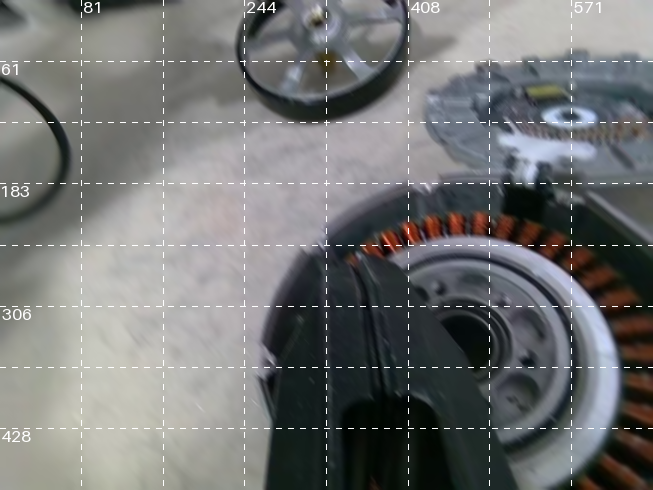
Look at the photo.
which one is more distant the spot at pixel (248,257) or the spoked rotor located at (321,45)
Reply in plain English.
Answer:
I'd go with the spoked rotor located at (321,45).
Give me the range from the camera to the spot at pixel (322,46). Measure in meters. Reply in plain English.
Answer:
Around 0.181 metres.
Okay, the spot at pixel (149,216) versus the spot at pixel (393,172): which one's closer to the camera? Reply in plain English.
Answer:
The spot at pixel (393,172).
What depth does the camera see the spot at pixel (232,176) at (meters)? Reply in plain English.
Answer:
Around 0.181 metres.
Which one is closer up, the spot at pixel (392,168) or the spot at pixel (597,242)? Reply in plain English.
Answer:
The spot at pixel (597,242) is in front.
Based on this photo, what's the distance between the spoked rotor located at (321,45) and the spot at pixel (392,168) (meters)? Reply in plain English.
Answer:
roughly 0.072 metres
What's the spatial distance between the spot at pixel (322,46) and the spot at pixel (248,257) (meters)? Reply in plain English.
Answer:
That's roughly 0.104 metres.
